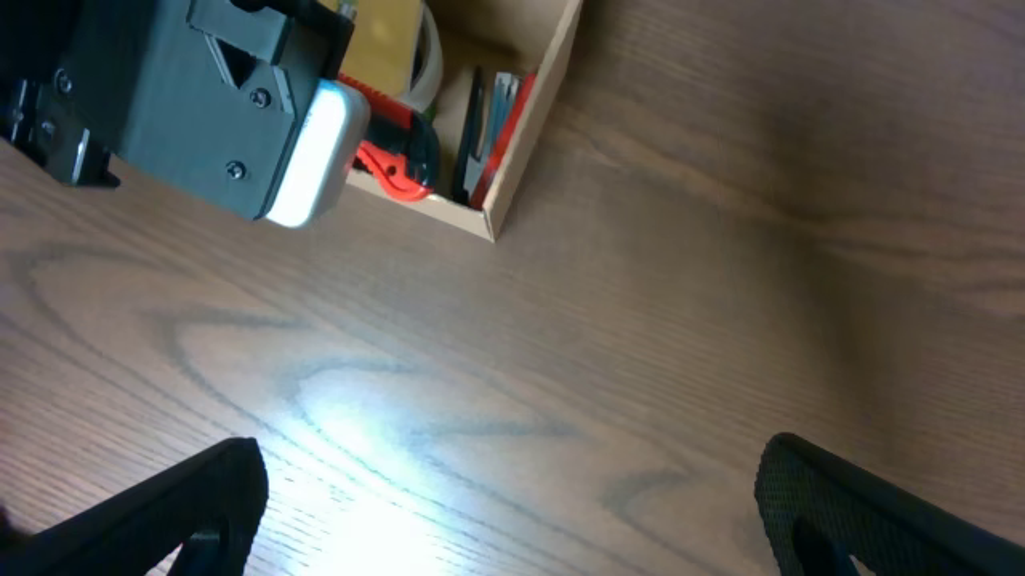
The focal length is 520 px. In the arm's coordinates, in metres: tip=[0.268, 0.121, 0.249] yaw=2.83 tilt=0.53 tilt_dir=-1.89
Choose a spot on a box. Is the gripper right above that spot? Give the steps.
Box: at (503, 34)
Going straight down, the gripper lands at: (509, 377)
Offset right in the image ≈ -0.004 m
Offset up in the image ≈ 0.230 m
Image right, in the arm's axes = (cos(yaw), sin(yaw)) = (cos(2.83), sin(2.83)) = (-0.952, 0.307)
Image up, in the arm's axes = (-sin(yaw), cos(yaw)) = (-0.307, -0.952)
Move = offset right · image right + offset up · image up = -0.004 · (-0.952, 0.307) + 0.230 · (-0.307, -0.952) = (-0.067, -0.220) m
Goal = tip + move = (0.268, 0.121) + (-0.067, -0.220) = (0.201, -0.099) m
Length of the move = √((-0.067)² + (-0.220)²) = 0.230 m
Lined up (within 0.02 m)? 0.230 ≥ 0.02, so no
